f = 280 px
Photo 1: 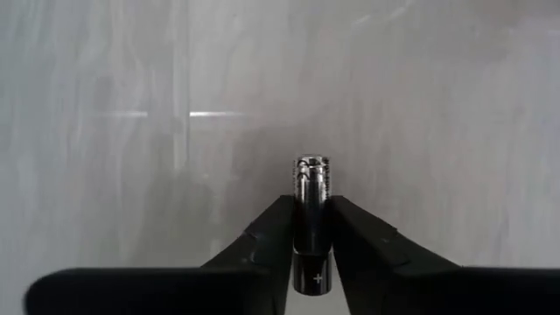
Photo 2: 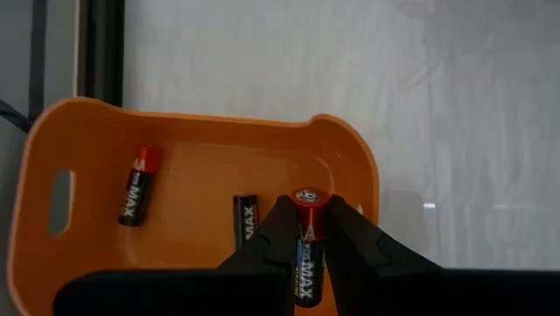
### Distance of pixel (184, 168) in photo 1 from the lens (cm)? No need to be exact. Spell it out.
Eleven centimetres.

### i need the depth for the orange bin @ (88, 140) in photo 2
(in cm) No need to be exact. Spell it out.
Fourteen centimetres.

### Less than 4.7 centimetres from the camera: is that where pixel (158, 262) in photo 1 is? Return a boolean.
False

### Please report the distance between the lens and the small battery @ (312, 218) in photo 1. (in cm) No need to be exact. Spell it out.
Nine centimetres.

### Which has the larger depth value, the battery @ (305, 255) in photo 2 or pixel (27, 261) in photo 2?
Pixel (27, 261) in photo 2.

